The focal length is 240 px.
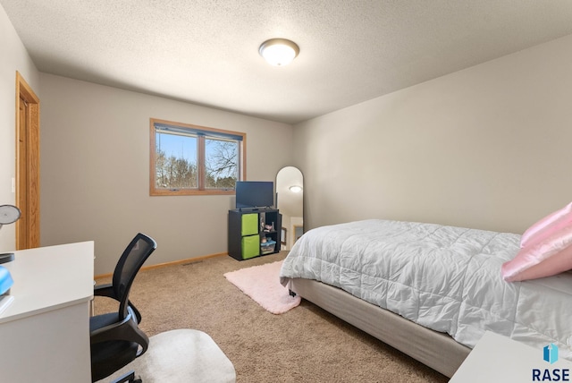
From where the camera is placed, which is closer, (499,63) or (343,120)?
(499,63)

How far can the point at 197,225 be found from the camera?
3.88 meters

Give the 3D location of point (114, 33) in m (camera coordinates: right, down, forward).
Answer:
(-1.46, -1.35, 2.07)

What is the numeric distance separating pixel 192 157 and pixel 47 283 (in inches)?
120

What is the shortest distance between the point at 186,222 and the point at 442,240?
3.36 metres

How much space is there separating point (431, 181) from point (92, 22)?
12.3 feet

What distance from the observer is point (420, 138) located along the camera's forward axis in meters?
3.13

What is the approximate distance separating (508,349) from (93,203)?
3.91 metres

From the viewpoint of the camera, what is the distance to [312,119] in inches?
184

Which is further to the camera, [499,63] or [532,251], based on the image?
[499,63]

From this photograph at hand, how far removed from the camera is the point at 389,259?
1.77m

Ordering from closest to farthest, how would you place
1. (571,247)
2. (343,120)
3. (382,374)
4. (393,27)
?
(571,247), (382,374), (393,27), (343,120)

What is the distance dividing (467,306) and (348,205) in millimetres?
2706

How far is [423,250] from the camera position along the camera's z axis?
174 cm

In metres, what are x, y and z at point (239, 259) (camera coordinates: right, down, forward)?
(-0.75, 1.10, 3.89)

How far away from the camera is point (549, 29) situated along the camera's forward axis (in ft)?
6.72

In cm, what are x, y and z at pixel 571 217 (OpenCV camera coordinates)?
(143, 13, 121)

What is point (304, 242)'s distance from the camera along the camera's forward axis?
238 cm

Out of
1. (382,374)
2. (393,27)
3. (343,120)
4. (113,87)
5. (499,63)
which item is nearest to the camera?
(382,374)

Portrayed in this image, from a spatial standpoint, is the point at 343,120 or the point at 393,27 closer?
the point at 393,27

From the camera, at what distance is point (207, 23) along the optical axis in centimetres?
196

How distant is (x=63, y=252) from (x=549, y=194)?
3956mm

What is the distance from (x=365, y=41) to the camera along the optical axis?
7.24ft
